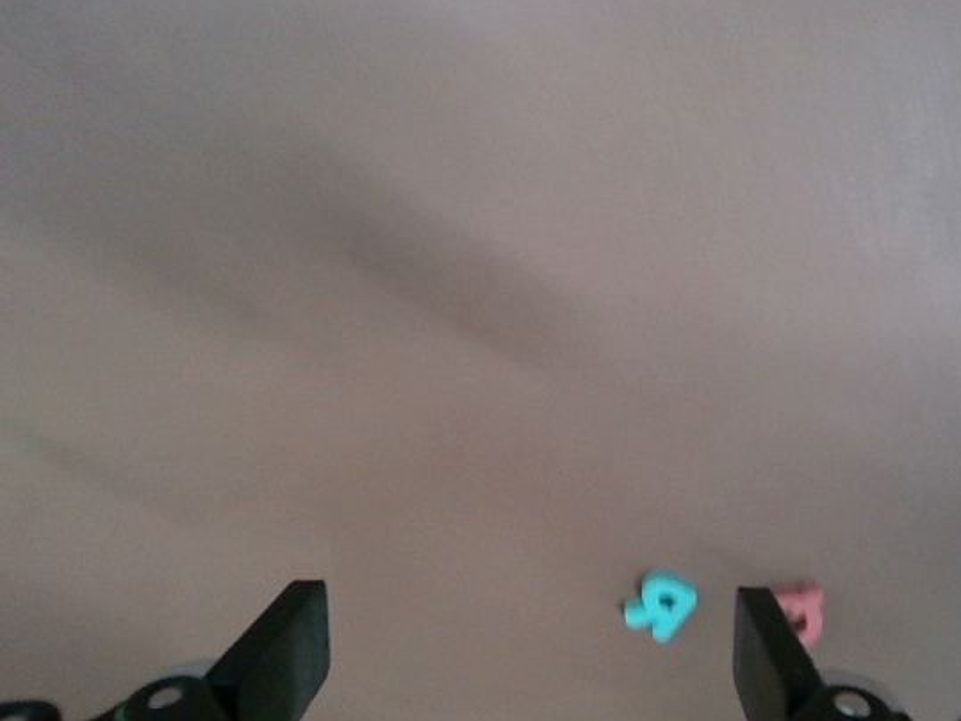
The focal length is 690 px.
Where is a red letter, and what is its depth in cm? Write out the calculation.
Location: (801, 607)
Edge pixels: (792, 583), (821, 634)
Size in pixels = √((821 − 792)² + (634 − 583)²) = 59 px
Actual size ≈ 2.9 cm
Depth = focal length × actual size / size in pixels = 690 × 2.9 / 59 = 33.9 cm
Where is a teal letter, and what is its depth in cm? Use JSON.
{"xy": [662, 604], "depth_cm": 34.6}
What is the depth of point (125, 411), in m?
0.343
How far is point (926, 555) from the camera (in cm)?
32.8
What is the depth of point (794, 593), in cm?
33.8
